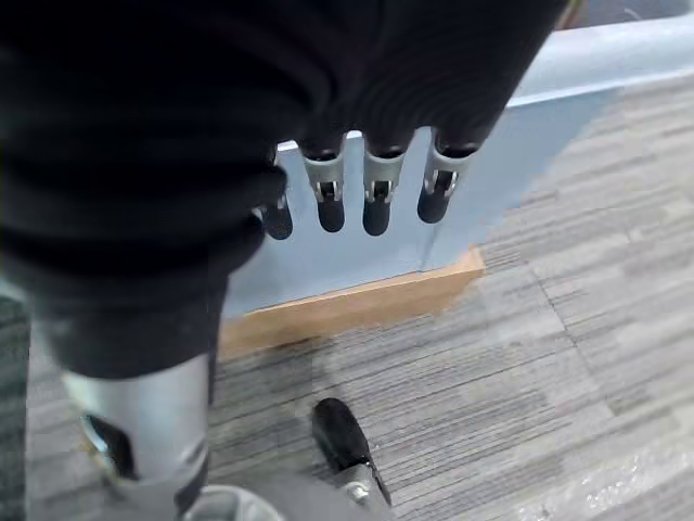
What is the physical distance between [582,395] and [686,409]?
0.170 m

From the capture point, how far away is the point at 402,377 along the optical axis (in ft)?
1.841

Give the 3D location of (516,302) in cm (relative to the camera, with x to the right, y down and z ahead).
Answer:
(33.1, 4.5, 60.6)

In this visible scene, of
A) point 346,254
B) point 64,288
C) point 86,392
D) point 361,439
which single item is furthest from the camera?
point 361,439

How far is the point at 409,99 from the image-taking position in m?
0.080

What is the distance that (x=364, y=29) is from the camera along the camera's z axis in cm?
6.2

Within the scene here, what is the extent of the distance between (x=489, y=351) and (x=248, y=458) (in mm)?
422

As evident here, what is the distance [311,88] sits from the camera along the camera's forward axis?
7.0 centimetres

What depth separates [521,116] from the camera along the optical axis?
0.199m

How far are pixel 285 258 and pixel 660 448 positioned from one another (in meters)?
0.656

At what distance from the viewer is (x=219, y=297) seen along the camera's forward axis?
11.2cm

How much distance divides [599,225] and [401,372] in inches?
19.19

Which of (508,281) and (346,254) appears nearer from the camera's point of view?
(346,254)

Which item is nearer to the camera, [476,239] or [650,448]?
[476,239]

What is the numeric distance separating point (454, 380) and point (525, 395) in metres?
0.113

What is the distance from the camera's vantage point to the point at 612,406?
545 millimetres

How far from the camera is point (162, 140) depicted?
0.201 feet

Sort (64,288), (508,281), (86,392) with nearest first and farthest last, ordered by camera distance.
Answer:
(64,288) → (86,392) → (508,281)

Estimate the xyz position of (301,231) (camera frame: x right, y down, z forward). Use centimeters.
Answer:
(-2.3, -3.7, 28.0)

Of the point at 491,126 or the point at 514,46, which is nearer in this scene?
the point at 514,46

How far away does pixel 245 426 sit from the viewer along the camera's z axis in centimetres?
53.2

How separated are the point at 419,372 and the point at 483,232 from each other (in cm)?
29.0

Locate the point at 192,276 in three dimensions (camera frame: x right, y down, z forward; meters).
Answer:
(-0.039, 0.000, 0.098)
